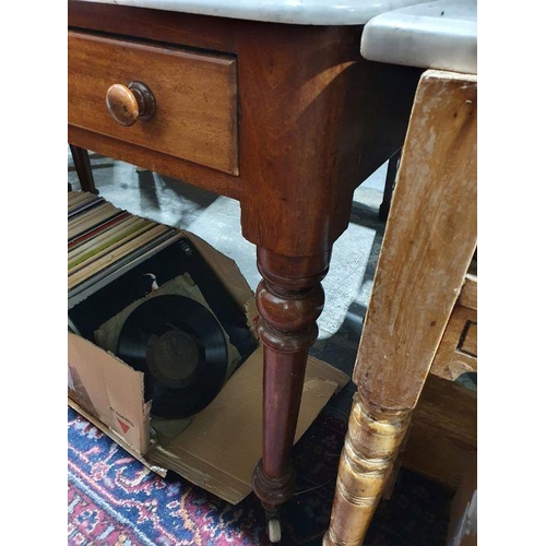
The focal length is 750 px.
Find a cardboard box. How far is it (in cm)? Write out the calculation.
Position in the image: (208, 430)
Edge pixels: (70, 398), (319, 411)
Size in pixels = √((319 - 70)² + (411 - 398)²) = 249 px
True size ≈ 55.5 cm
Depth = focal length · true size / size in pixels = 750 · 55.5 / 249 = 167.2 cm
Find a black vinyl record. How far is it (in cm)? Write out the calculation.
Position in the image: (175, 354)
Edge pixels: (153, 297), (198, 411)
Size in pixels = √((198 - 153)² + (411 - 297)²) = 123 px
True size ≈ 28.6 cm
Depth = focal length · true size / size in pixels = 750 · 28.6 / 123 = 174.4 cm
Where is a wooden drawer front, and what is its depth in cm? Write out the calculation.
Position in the image: (173, 88)
Edge pixels: (68, 62), (236, 128)
Size in pixels = √((236 - 68)² + (128 - 62)²) = 180 px
True size ≈ 26.1 cm
Depth = focal length · true size / size in pixels = 750 · 26.1 / 180 = 108.8 cm
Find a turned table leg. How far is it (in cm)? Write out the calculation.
Position in the image: (285, 360)
Edge pixels: (272, 511), (294, 258)
Size in pixels = √((294 - 272)² + (511 - 258)²) = 254 px
True size ≈ 41.8 cm
Depth = focal length · true size / size in pixels = 750 · 41.8 / 254 = 123.4 cm
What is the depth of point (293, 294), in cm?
118.6
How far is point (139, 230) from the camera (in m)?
1.895
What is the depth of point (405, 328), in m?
0.998
